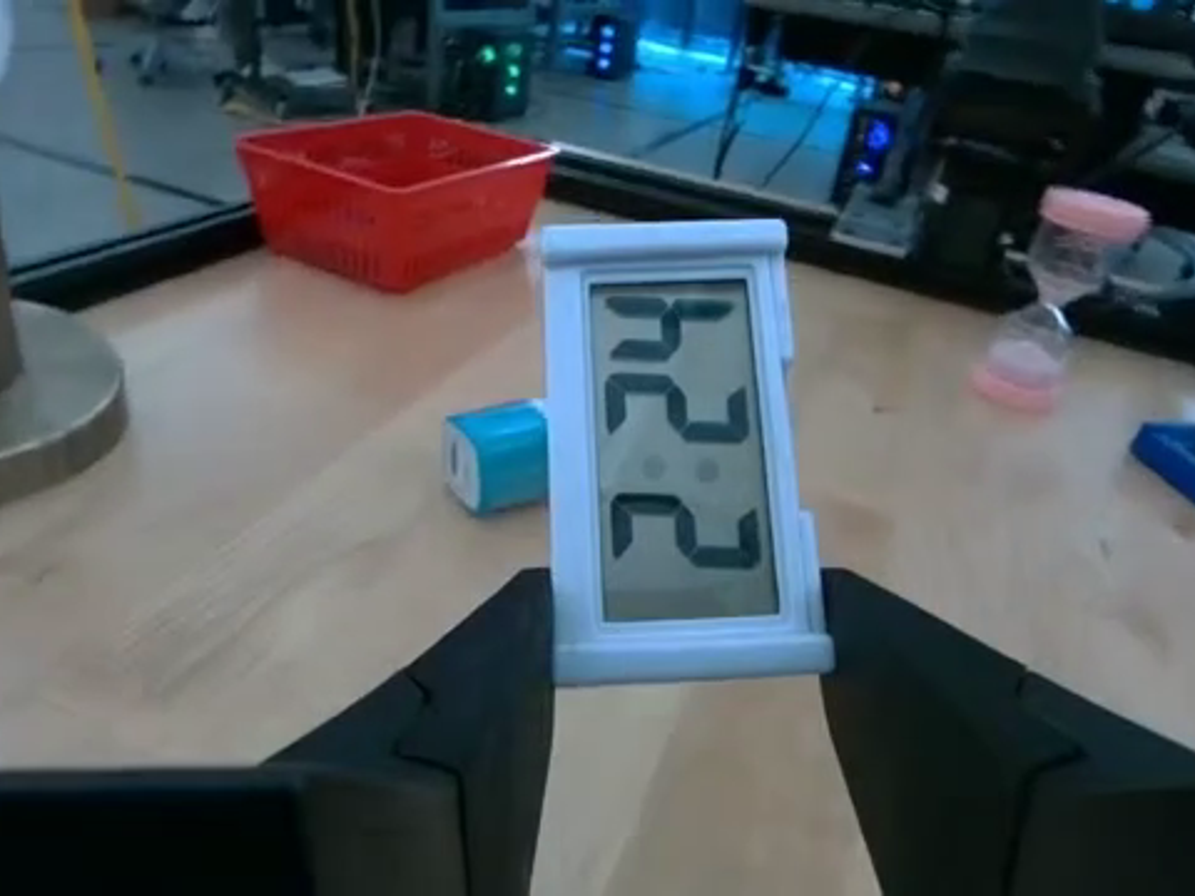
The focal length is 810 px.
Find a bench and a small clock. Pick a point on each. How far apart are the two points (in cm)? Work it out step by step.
Bench: pixel (178, 620), depth ≈ 20.9 cm
Small clock: pixel (683, 471), depth ≈ 10.4 cm
Offset across the image ≈ 12.8 cm
Depth offset = 20.9 - 10.4 = 10.5 cm
Distance = sqrt(offset across the image^2 + depth offset^2) = sqrt(12.8^2 + 10.5^2) = 16.6 cm
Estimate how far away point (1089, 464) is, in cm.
35.7
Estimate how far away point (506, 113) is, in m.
4.245
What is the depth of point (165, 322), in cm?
34.8
